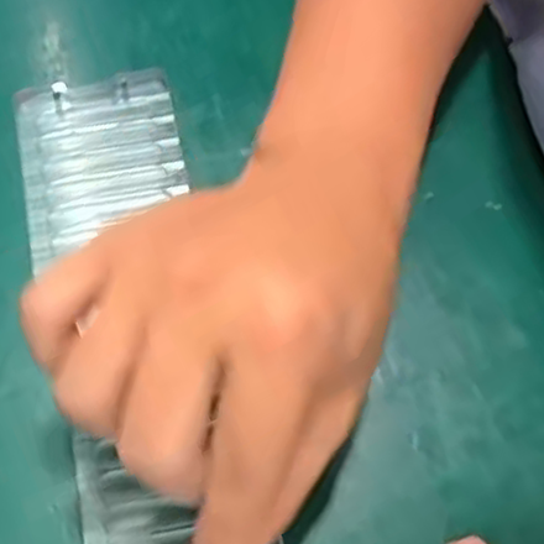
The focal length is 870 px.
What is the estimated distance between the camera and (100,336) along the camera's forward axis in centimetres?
24.7

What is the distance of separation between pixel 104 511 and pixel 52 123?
0.170 m

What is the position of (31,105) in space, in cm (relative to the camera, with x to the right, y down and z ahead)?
(-10.7, -7.4, 37.7)

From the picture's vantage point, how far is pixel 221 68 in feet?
1.308

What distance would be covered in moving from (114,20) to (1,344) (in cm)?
17.0

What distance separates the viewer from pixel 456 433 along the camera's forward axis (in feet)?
1.088

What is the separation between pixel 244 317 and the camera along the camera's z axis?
0.758 ft

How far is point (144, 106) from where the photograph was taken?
14.76 inches

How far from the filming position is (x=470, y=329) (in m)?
0.351

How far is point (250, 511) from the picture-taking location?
0.803 feet

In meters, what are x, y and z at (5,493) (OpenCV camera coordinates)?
(-0.099, 0.083, 0.315)

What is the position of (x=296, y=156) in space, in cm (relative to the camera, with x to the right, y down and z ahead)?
(0.7, -3.9, 29.4)

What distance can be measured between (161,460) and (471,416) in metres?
0.146

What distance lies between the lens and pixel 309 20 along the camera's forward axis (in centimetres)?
33.3

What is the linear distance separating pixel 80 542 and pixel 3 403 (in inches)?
2.38

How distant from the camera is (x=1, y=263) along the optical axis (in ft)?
1.134

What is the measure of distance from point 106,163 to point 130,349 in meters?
0.142
